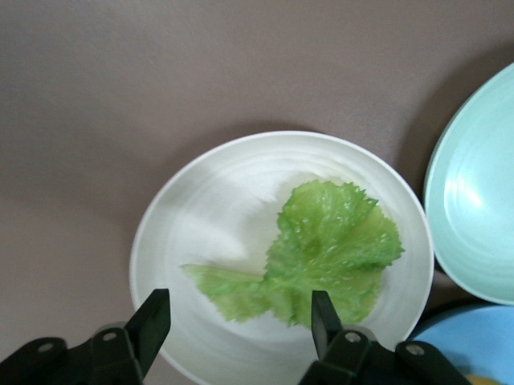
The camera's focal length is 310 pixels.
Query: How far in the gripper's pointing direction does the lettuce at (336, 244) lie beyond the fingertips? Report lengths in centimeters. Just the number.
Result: 7.8
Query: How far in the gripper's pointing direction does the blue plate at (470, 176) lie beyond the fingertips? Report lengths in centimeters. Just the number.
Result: 8.0
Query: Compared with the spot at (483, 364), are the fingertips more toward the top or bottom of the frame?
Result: top
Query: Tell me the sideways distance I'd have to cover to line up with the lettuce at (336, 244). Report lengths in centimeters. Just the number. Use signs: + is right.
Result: 6.9
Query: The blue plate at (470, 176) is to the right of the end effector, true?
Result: yes
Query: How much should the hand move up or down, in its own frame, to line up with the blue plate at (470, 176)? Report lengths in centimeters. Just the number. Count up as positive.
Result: 7.1
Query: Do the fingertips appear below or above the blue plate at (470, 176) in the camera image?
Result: below
